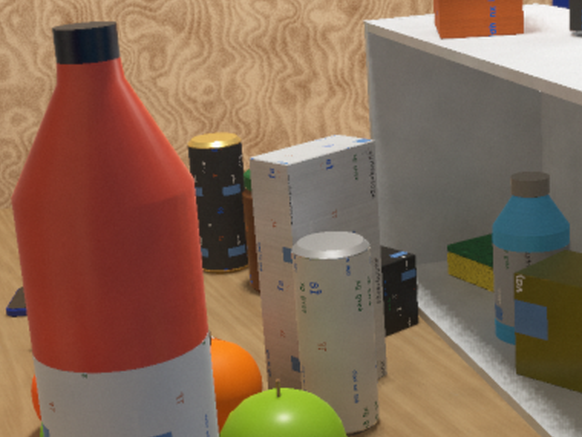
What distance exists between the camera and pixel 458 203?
1125 mm

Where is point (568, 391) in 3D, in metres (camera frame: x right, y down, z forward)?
(0.197, 0.123, 0.835)

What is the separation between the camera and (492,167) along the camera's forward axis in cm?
112.4

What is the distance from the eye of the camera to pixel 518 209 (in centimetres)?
90.3

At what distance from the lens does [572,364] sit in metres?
0.830

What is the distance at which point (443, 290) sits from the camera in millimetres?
1056

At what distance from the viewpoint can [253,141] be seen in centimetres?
159.7

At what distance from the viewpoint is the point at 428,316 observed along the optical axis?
99.8 cm

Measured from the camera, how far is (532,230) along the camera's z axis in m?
0.894

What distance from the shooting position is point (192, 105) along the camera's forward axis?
5.093 ft
